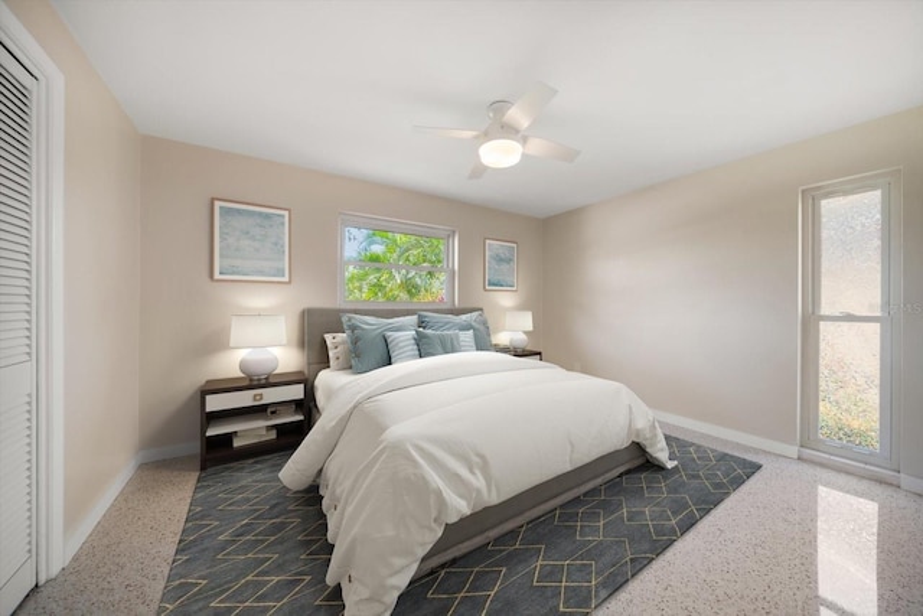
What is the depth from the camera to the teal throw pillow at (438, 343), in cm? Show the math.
Opposite edges: (416, 344), (460, 339)
Actual size across the line of sight: about 38.6 cm
Apparent size = sqrt((460 - 416)^2 + (344 - 339)^2) = 44 px
Focal length: about 340 px
Distance from the camera = focal length * actual size / apparent size = 340 * 38.6 / 44 = 298.3 cm
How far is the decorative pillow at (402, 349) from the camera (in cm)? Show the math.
Opposite edges: (398, 331), (404, 362)
Actual size across the line of sight: about 27.2 cm
Apparent size = sqrt((404 - 398)^2 + (362 - 331)^2) = 32 px
Distance from the camera = focal length * actual size / apparent size = 340 * 27.2 / 32 = 289.0 cm
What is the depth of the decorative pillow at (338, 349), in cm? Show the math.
Opposite edges: (334, 332), (340, 370)
Actual size across the line of sight: about 33.9 cm
Apparent size = sqrt((340 - 334)^2 + (370 - 332)^2) = 38 px
Distance from the camera = focal length * actual size / apparent size = 340 * 33.9 / 38 = 303.3 cm
